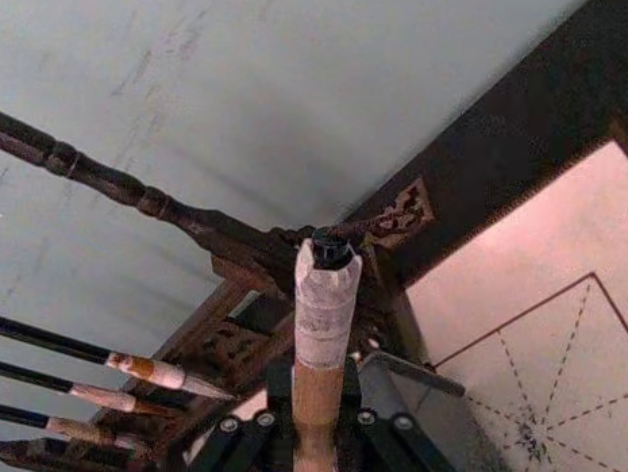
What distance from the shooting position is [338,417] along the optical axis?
15.4 centimetres

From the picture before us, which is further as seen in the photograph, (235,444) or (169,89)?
(169,89)

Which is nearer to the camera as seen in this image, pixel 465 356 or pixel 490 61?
pixel 465 356

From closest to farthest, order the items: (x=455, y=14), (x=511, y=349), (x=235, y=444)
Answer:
1. (x=235, y=444)
2. (x=511, y=349)
3. (x=455, y=14)

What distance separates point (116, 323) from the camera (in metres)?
0.488

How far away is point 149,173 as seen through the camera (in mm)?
361

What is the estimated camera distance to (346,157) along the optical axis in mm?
369

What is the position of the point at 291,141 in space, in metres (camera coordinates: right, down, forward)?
(-0.016, -0.064, 0.353)

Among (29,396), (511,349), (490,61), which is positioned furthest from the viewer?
(29,396)

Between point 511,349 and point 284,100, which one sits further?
point 284,100

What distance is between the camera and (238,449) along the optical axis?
14.0 centimetres

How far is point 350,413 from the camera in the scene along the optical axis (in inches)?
6.11

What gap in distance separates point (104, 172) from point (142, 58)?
0.372 ft

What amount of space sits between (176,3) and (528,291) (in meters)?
0.232

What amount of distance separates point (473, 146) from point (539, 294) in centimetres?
10.9

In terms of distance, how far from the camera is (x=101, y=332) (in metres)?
0.495

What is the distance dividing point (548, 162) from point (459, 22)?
97 millimetres

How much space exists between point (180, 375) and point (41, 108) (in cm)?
18.2

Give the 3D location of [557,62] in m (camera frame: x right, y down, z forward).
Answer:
(0.136, -0.097, 0.296)

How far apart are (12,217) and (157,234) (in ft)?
0.342

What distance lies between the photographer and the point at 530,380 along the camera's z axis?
0.789ft

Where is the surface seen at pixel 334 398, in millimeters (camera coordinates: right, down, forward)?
(5, 44, 149)

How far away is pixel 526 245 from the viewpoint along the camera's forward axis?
0.873ft
